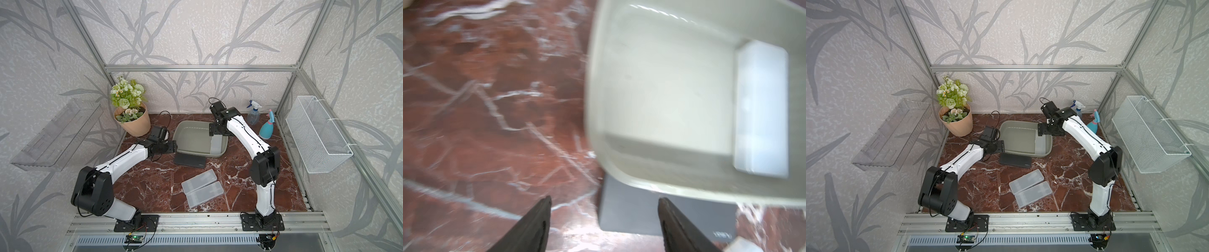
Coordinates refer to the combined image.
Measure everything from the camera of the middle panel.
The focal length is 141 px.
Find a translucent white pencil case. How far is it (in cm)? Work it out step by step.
Pixel: (760, 108)
Endpoints: (760, 174), (760, 41)
Apparent size = 174 - 41 = 133 px
True size ≈ 19.6 cm
Depth = focal length · true size / apparent size = 141 · 19.6 / 133 = 20.8 cm
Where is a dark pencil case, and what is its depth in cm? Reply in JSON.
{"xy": [653, 215], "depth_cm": 17.6}
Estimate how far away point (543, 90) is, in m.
0.188
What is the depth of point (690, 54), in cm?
23.0
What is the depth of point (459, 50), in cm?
17.3
